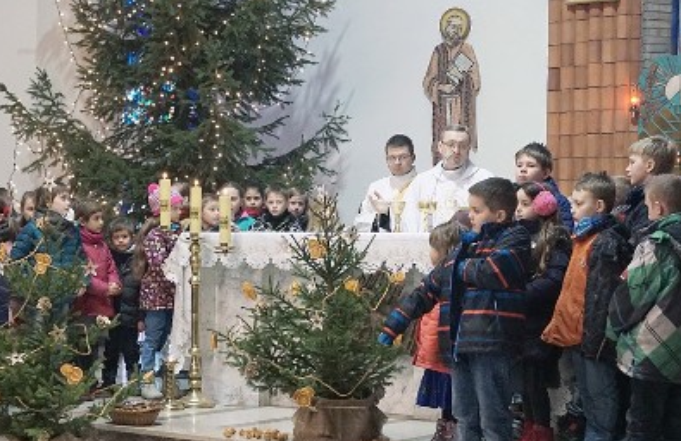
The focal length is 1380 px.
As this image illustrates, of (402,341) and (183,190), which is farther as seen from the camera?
(183,190)

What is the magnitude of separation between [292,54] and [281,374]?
19.4 feet

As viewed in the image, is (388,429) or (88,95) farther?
(88,95)

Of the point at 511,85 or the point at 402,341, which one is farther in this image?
the point at 511,85

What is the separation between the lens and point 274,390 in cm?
760

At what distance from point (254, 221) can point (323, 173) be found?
3165 mm

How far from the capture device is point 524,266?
5.92m

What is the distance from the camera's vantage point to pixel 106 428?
764 centimetres

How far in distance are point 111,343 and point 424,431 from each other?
8.09 ft

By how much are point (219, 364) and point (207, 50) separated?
3.99 meters

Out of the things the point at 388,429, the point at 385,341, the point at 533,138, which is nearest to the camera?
the point at 385,341

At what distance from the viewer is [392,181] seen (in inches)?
371

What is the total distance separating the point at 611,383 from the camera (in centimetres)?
603

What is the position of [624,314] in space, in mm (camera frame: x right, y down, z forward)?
(1114, 368, 5408)

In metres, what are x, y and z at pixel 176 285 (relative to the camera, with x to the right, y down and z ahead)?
(-1.04, 0.41, 8.73)

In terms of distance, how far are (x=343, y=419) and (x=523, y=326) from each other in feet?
4.05

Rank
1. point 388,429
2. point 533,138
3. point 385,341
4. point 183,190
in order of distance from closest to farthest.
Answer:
point 385,341 → point 388,429 → point 183,190 → point 533,138

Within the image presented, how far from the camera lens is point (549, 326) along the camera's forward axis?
637 centimetres

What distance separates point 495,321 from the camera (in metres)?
5.88

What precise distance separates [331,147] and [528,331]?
6.68 metres

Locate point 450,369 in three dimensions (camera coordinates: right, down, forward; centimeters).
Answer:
(52, 70, 647)

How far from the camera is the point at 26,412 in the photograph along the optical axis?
6.82 m

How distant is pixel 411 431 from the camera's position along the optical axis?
7460mm
